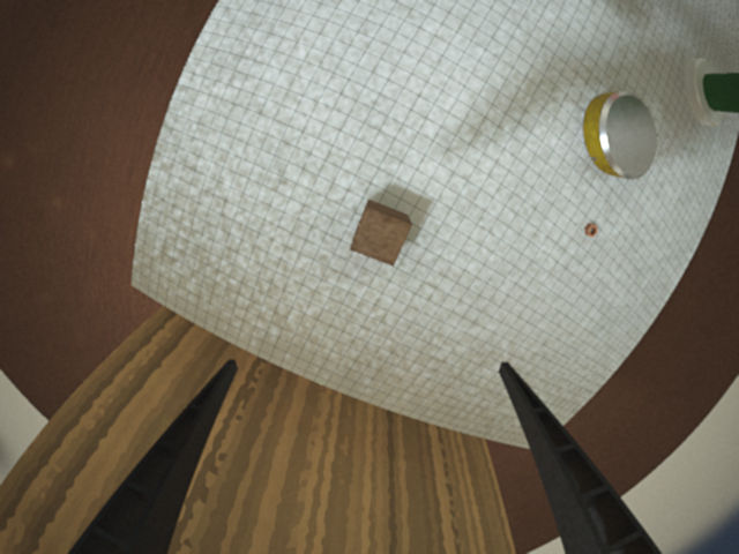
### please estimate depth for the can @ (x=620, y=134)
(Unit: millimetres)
183

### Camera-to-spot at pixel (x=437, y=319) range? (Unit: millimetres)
299

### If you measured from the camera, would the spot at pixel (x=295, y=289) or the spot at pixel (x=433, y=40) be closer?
spot at pixel (x=433, y=40)

